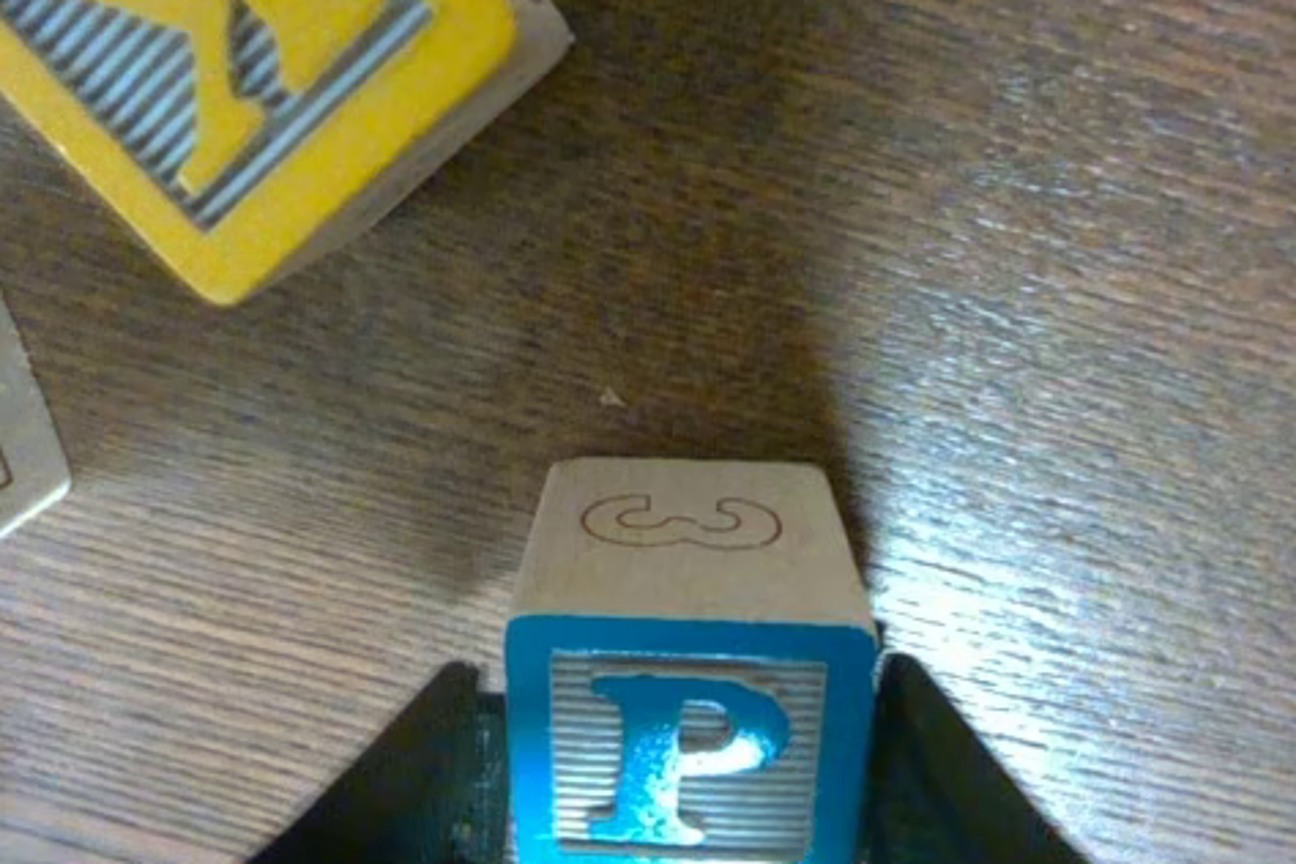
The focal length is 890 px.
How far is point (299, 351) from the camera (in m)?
0.10
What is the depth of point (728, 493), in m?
0.09
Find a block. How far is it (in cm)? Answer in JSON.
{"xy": [693, 638], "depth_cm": 7.3}
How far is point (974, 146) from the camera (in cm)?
8.8
